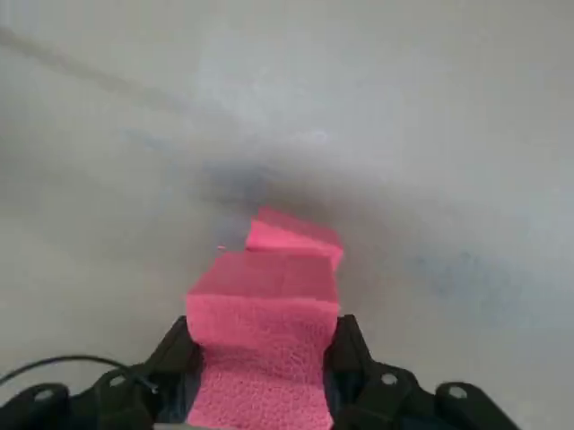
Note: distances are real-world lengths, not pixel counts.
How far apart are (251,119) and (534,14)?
0.716 feet

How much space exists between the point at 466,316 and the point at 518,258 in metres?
0.064

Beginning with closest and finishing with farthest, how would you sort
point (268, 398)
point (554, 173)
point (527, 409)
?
point (268, 398) < point (554, 173) < point (527, 409)

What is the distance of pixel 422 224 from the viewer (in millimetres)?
279

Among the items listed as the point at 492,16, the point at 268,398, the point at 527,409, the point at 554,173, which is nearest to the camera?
the point at 268,398

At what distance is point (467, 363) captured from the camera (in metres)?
0.303

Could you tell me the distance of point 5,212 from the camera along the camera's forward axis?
284 millimetres

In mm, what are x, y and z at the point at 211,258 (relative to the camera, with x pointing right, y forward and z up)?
(-65, 288, -33)

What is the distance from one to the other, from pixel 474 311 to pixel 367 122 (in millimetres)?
184

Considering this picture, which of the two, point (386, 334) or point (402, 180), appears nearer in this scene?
point (402, 180)

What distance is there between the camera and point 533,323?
29.5 cm

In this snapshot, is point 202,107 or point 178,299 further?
point 178,299

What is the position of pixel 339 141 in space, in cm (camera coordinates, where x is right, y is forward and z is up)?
(3.8, 26.8, 6.0)

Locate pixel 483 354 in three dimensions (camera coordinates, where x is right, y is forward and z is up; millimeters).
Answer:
(170, 301, -119)

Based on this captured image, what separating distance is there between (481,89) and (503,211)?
9.8cm

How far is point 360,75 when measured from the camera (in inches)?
10.16

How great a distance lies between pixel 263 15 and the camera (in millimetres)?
251

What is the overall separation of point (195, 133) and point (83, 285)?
0.537 ft

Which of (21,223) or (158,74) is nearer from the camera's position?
(158,74)

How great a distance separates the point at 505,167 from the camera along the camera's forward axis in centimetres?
26.9

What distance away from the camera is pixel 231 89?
10.30 inches

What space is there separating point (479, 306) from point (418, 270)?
63 mm

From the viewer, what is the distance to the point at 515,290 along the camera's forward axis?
289mm
